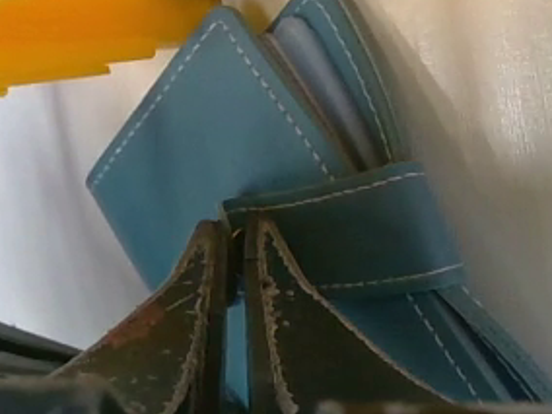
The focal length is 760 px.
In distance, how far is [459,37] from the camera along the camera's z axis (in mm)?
125

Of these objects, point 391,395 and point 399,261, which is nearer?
point 391,395

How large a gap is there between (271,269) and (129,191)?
62 millimetres

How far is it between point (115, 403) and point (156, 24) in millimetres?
116

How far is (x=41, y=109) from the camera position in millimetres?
207

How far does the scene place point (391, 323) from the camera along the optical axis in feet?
0.44

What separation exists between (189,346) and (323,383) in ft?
0.06

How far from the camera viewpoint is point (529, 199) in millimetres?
124

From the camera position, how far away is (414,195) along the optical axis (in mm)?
126

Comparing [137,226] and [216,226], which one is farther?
[137,226]

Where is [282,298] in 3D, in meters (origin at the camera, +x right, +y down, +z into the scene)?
(0.001, 0.012, 0.104)

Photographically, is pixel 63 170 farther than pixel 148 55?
Yes

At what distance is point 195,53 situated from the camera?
145mm

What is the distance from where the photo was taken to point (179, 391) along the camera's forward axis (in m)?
0.07

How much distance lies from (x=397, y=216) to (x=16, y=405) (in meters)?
0.10

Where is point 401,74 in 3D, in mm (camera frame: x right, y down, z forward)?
(22, -23, 134)

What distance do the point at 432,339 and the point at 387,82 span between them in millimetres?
45

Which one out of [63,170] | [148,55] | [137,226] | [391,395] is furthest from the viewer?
[63,170]

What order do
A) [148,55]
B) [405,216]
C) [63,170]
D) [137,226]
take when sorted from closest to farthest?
1. [405,216]
2. [148,55]
3. [137,226]
4. [63,170]

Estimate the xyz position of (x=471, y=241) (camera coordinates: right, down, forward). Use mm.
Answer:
(33, 6, 133)

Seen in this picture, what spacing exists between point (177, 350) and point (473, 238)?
6.5 centimetres

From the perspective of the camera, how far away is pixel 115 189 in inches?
6.75

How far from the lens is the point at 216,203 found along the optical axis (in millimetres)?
155
